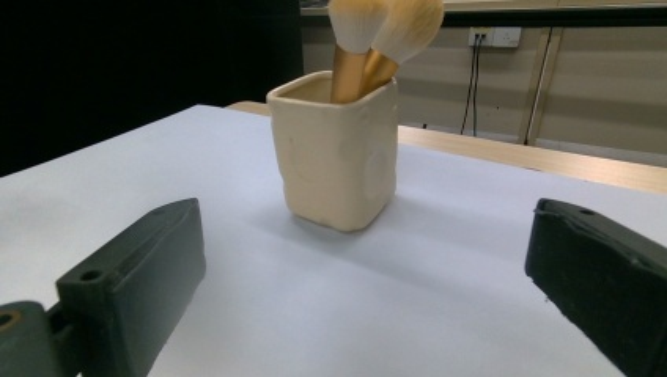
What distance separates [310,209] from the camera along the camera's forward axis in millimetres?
278

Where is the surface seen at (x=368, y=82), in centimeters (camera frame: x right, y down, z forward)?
(2.6, -7.6, 24.8)

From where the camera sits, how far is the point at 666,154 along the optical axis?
1.161 metres

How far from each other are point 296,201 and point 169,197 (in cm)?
15.4

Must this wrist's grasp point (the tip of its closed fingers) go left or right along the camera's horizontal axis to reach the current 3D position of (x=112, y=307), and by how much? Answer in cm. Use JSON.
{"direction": "left", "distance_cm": 4.6}

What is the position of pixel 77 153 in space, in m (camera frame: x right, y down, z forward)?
(-0.361, -0.049, 0.480)

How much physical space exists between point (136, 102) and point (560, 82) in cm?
139.3

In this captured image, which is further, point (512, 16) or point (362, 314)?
point (512, 16)

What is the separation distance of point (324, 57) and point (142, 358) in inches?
62.07

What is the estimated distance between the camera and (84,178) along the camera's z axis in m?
0.405

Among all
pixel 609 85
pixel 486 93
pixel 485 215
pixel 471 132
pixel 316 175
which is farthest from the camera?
pixel 471 132

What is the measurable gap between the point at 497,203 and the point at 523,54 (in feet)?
3.851

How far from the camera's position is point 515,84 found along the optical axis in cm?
127.0

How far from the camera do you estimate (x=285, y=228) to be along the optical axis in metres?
0.289

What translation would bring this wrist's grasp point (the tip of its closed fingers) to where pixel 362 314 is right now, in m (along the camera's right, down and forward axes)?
(0.009, 0.072, 0.097)

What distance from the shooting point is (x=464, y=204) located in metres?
0.296

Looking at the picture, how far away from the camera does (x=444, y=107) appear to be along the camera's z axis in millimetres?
1450

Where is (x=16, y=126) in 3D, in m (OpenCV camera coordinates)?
(-0.722, -0.140, 0.775)

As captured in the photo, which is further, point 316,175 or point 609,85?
point 609,85

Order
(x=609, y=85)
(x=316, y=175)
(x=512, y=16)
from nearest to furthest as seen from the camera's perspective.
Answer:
(x=316, y=175) < (x=512, y=16) < (x=609, y=85)

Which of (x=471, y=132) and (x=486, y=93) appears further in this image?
(x=471, y=132)

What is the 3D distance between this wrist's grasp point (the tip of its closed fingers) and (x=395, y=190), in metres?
0.218

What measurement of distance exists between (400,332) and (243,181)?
0.235m

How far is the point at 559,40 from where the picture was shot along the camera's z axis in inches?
44.99

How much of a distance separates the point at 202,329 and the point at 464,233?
19.8 centimetres

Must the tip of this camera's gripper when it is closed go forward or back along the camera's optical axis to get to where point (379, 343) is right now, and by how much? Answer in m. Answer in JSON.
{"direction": "forward", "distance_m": 0.080}

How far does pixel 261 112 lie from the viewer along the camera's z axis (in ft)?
2.047
